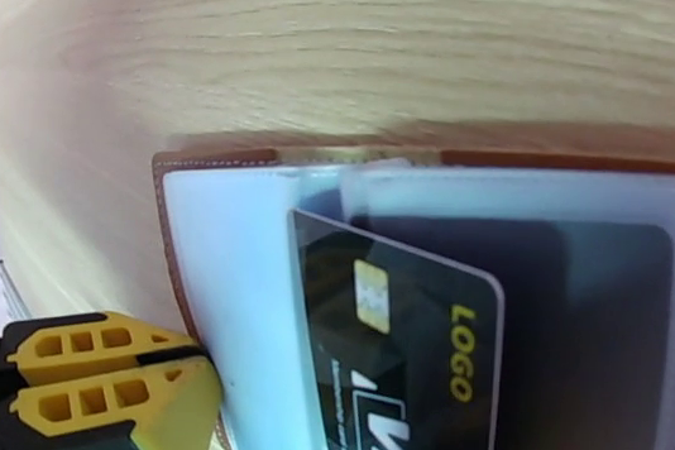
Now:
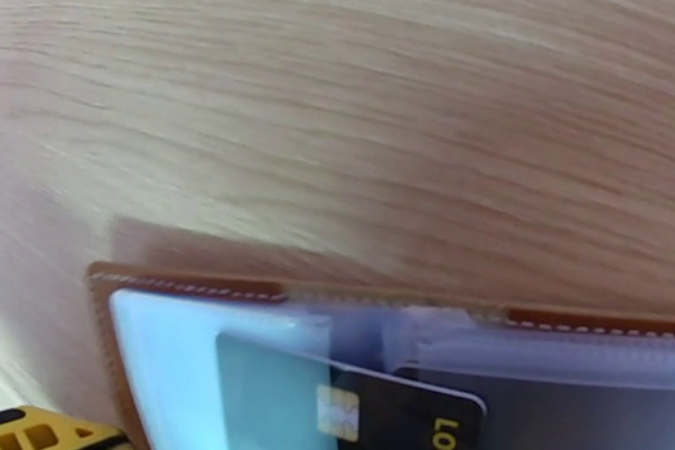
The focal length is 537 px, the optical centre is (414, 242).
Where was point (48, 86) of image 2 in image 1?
[121, 46]
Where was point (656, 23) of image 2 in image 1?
out of view
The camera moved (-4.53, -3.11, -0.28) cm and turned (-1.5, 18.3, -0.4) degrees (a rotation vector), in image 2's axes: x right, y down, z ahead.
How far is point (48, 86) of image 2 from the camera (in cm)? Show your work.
In image 1: (121, 46)
Lens distortion: too large to triangulate
Depth ≈ 12.1 cm
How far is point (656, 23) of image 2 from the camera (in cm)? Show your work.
In image 1: out of view, so can't triangulate
Depth ≈ 7.1 cm
